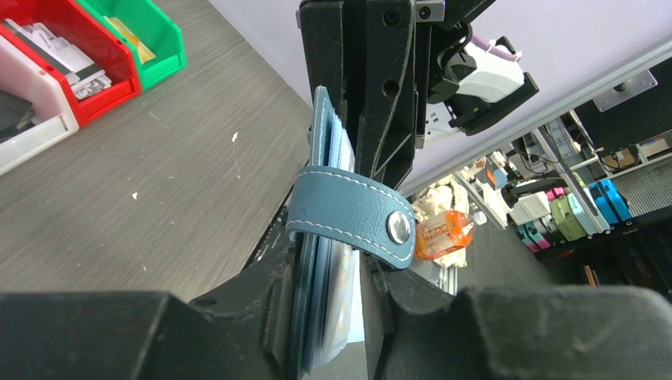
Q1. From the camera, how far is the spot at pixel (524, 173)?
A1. Roughly 102.2 cm

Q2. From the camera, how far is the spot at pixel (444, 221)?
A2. Roughly 88.1 cm

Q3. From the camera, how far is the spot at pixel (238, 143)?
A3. Roughly 66.9 cm

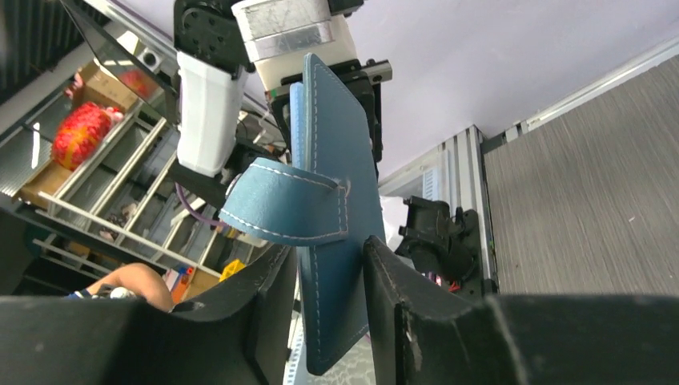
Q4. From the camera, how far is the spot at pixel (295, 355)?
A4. Roughly 78.0 cm

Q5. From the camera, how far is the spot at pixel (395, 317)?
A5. Roughly 6.9 cm

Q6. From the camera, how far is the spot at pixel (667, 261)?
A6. Roughly 34.9 cm

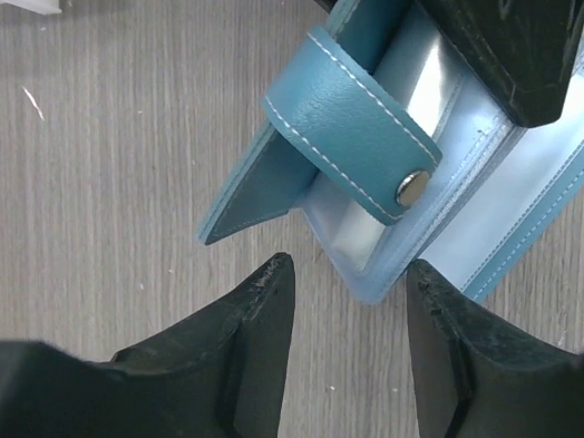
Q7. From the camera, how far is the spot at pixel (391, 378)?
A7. Roughly 20.9 cm

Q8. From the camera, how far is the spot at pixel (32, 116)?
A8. Roughly 30.0 cm

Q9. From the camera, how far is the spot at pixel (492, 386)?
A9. Roughly 5.3 cm

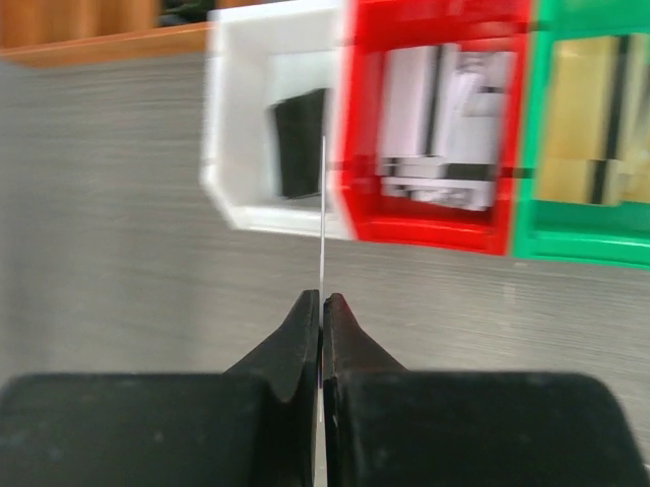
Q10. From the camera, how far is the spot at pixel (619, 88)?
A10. Roughly 30.0 cm

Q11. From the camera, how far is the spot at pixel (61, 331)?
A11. Roughly 56.7 cm

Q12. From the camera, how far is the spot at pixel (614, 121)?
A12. Roughly 30.2 cm

